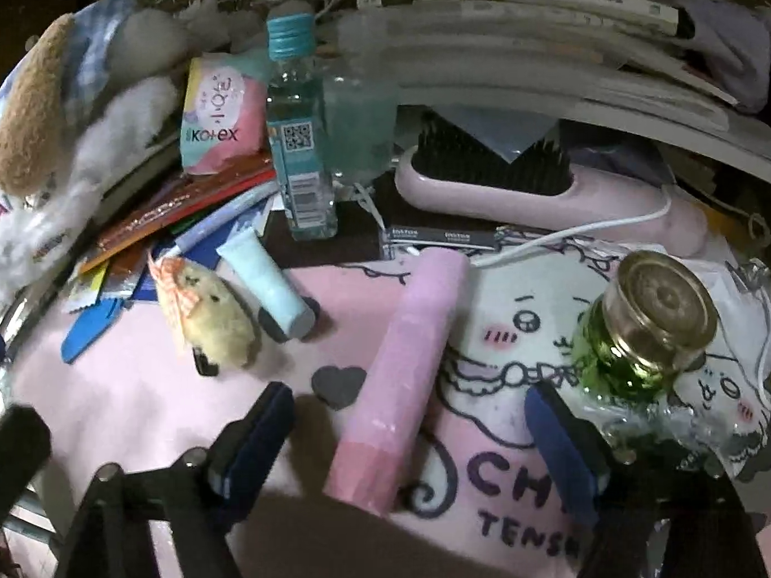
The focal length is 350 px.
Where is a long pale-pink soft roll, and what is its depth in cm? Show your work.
Position in the image: (405, 367)
Edges: (369, 368), (432, 389)
Span in the image = sqrt((432 - 369)^2 + (389 - 368)^2) = 66 px
True span ≈ 2.4 cm
Distance = focal length * true span / span in the image = 350 * 2.4 / 66 = 12.7 cm
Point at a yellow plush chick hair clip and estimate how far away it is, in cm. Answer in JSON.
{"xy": [211, 319], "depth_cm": 11.5}
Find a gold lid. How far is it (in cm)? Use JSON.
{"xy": [645, 330], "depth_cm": 9.0}
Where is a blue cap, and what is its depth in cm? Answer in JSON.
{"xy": [291, 36], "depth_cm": 10.7}
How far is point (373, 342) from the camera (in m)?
0.140
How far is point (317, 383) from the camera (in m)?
0.127
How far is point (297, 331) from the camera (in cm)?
13.6
